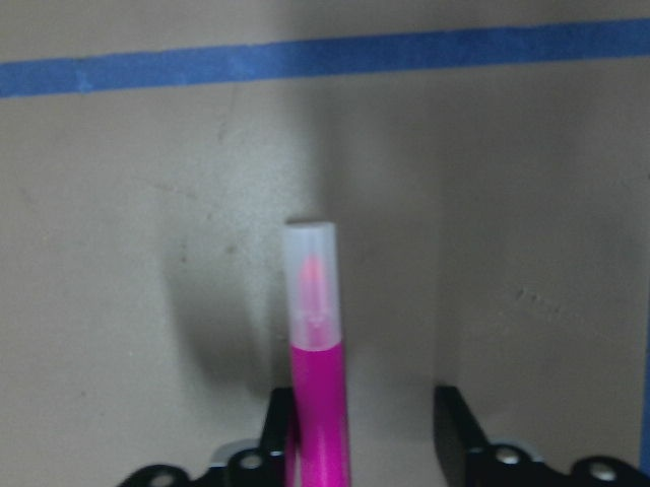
The photo places point (x=72, y=59) at a depth of 0.136 meters.
Measured from the camera, point (x=363, y=272) is 0.143 meters away.
The scene depth at point (x=453, y=467) is 0.132 meters.
The distance from point (x=460, y=442) to point (x=72, y=59) is 0.153 meters.
The estimated depth of point (x=314, y=352) from the camera is 0.141 meters.
Between point (x=623, y=387) and point (x=460, y=442), the more distant from the lens is point (x=623, y=387).
The distance between the lens and point (x=467, y=80) is 0.132 meters.
